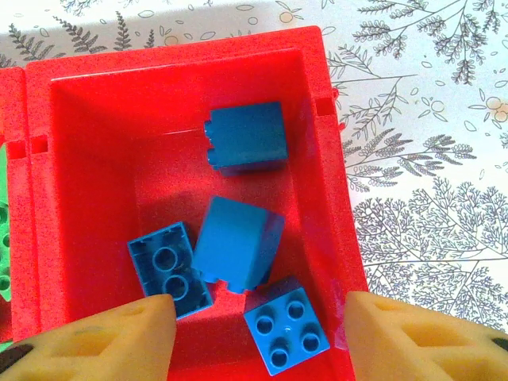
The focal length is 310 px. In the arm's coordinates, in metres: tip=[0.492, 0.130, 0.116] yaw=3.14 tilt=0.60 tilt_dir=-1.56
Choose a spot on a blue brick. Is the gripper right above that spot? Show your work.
Blue brick: at (161, 254)
Spot straight below the gripper: (260, 280)
Gap right in the image ≈ -0.052 m
Gap up in the image ≈ 0.014 m
Image right, in the arm's axes = (cos(yaw), sin(yaw)) = (cos(3.14), sin(3.14)) = (-1.000, 0.002)
Image up, in the arm's axes = (-sin(yaw), cos(yaw)) = (-0.002, -1.000)
Move = gap right * image right + gap up * image up = -0.052 * (-1.000, 0.002) + 0.014 * (-0.002, -1.000) = (0.052, -0.014) m
Target = tip + move = (0.492, 0.130) + (0.052, -0.014) = (0.544, 0.116) m
Distance to move = sqrt(0.052^2 + (-0.014)^2) = 0.054 m
Lined up (within 0.02 m)? 0.054 >= 0.02, so no
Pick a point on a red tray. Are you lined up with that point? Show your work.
Red tray: at (115, 143)
Spot straight below the gripper: (260, 280)
Gap right in the image ≈ -0.078 m
Gap up in the image ≈ 0.075 m
Image right, in the arm's axes = (cos(yaw), sin(yaw)) = (cos(3.14), sin(3.14)) = (-1.000, 0.002)
Image up, in the arm's axes = (-sin(yaw), cos(yaw)) = (-0.002, -1.000)
Move = gap right * image right + gap up * image up = -0.078 * (-1.000, 0.002) + 0.075 * (-0.002, -1.000) = (0.078, -0.075) m
Target = tip + move = (0.492, 0.130) + (0.078, -0.075) = (0.570, 0.055) m
Distance to move = sqrt(0.078^2 + (-0.075)^2) = 0.108 m
Lined up (within 0.02 m)? 0.108 >= 0.02, so no
